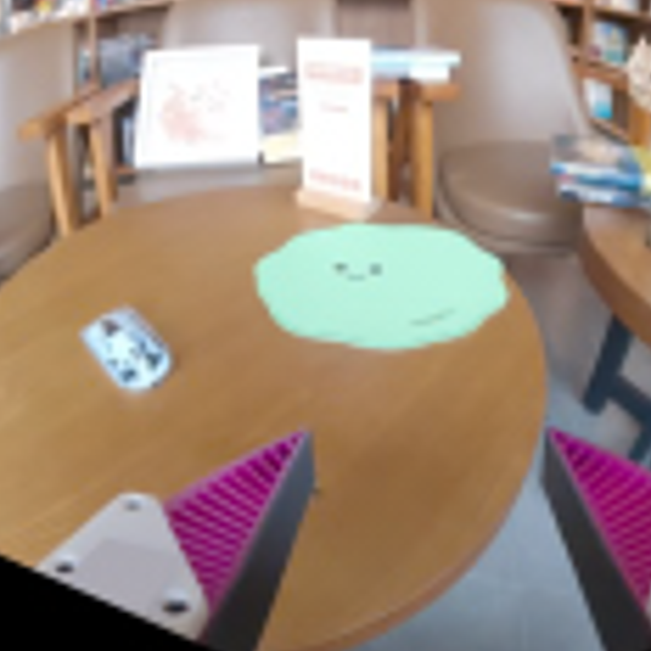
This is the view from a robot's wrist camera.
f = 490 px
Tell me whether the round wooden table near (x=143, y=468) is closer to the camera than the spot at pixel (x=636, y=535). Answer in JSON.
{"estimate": false}
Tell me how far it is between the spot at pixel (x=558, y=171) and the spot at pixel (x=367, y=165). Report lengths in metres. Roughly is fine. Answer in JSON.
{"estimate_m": 0.29}
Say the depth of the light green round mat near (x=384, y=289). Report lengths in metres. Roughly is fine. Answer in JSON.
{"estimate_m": 0.47}
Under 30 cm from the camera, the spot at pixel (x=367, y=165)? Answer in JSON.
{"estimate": false}
